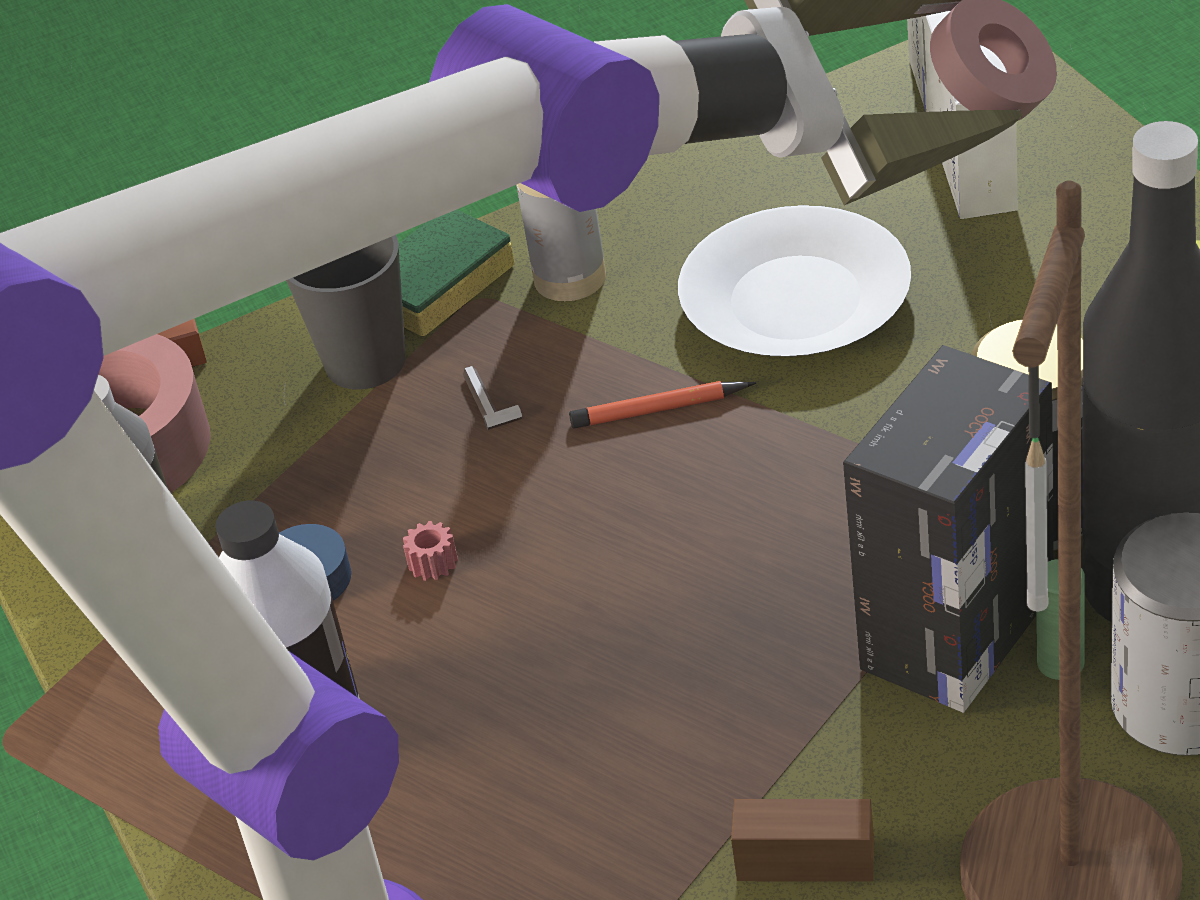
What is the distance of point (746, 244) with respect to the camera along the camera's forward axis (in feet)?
5.597

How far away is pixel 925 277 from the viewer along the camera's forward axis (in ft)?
5.511

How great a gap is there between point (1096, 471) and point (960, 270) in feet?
1.045

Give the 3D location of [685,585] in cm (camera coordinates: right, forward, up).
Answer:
(4.8, 151.0, -7.6)

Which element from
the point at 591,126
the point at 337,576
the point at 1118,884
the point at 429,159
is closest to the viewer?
the point at 429,159

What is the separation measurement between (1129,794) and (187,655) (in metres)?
0.511

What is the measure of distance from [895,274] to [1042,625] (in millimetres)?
329

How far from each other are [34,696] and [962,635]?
1649mm

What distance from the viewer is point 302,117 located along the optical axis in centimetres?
352.8

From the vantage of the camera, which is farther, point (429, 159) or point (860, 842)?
point (860, 842)

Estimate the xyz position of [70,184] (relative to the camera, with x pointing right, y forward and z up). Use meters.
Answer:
(-0.686, 3.482, 0.344)

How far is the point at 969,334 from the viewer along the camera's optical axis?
1.636 metres

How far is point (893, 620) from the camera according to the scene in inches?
55.20

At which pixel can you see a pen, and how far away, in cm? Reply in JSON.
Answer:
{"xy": [654, 403], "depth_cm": 161.1}

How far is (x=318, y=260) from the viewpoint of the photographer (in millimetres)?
1097

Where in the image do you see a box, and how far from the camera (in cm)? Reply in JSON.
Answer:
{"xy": [945, 526], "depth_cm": 132.7}

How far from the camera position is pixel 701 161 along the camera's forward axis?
5.886 feet

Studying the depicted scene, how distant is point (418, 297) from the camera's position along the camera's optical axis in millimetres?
1684

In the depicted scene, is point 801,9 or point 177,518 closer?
point 177,518
